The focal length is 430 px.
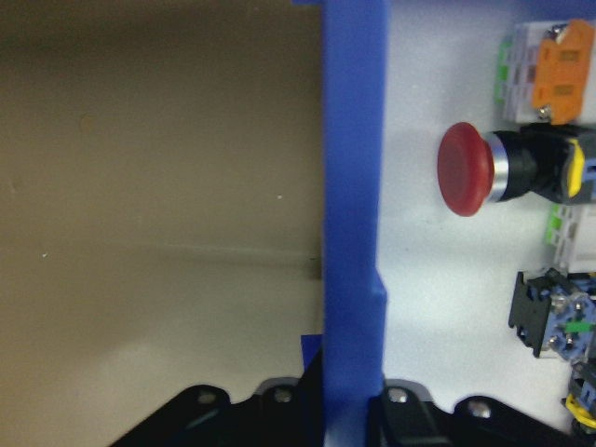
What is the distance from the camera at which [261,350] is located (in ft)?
0.957

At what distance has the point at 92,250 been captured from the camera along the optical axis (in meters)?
0.267

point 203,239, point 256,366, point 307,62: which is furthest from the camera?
point 256,366

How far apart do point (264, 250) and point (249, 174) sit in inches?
1.94

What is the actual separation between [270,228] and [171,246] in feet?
0.205

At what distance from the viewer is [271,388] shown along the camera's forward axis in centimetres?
11.8

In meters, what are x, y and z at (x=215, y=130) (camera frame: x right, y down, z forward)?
(-0.049, -0.053, 0.246)

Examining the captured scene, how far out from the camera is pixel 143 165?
0.825 feet

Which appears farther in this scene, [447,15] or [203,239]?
[203,239]

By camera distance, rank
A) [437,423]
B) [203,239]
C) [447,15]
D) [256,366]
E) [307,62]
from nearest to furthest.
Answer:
[437,423] → [447,15] → [307,62] → [203,239] → [256,366]

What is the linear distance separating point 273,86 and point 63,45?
0.372 feet

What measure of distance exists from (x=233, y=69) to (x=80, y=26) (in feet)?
0.270

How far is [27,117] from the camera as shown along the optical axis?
0.791ft

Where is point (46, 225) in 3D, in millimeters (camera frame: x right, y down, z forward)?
(-155, 1, 261)

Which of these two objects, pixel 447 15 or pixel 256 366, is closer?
pixel 447 15

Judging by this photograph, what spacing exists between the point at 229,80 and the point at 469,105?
12.6cm

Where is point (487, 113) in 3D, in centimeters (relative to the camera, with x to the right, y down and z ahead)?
(8.9, -5.3, 20.7)

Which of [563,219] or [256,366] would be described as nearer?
[563,219]

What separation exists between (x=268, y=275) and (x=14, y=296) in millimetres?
163

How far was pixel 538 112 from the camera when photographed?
18.7 cm

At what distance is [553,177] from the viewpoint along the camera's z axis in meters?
0.182

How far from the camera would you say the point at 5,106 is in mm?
239

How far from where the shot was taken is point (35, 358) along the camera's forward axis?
0.951 ft
